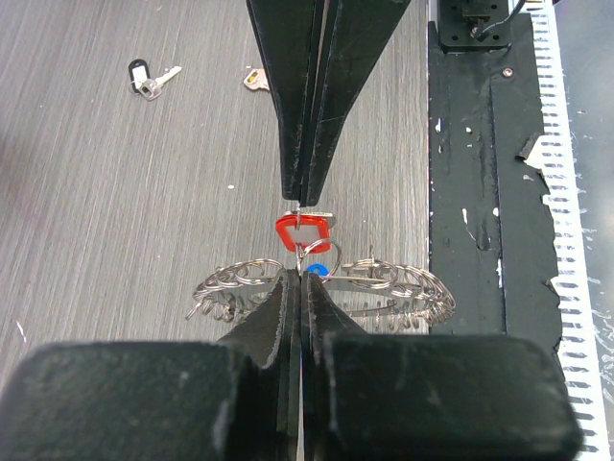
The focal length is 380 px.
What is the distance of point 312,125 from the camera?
0.367 ft

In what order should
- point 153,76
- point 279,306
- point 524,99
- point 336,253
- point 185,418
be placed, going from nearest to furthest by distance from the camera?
point 185,418
point 279,306
point 336,253
point 524,99
point 153,76

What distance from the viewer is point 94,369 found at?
0.03 meters

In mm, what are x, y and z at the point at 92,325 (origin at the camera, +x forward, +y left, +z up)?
(345, 199, -85)

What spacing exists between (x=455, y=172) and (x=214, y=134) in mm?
243

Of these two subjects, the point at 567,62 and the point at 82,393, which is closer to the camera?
the point at 82,393

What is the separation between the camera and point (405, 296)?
181mm

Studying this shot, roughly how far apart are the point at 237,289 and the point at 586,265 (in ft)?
0.98

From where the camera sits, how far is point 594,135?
1.133 ft

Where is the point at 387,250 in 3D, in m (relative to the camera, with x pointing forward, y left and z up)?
(0.336, -0.070, -0.016)

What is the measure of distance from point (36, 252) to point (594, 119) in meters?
0.56

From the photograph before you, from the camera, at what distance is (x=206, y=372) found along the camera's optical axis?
3.2 cm

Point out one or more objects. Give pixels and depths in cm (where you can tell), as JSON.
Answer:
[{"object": "red key", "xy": [302, 233], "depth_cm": 15.8}, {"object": "blue key", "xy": [318, 272]}, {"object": "yellow key", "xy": [255, 80], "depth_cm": 40.2}, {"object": "black key", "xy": [144, 79], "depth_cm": 41.9}, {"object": "keyring", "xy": [404, 288]}]

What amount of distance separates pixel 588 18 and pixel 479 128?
0.17 m

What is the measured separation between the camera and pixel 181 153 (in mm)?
389

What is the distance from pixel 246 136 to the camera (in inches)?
15.20

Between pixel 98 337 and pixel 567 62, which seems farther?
pixel 567 62

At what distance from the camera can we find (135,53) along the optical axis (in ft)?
1.43
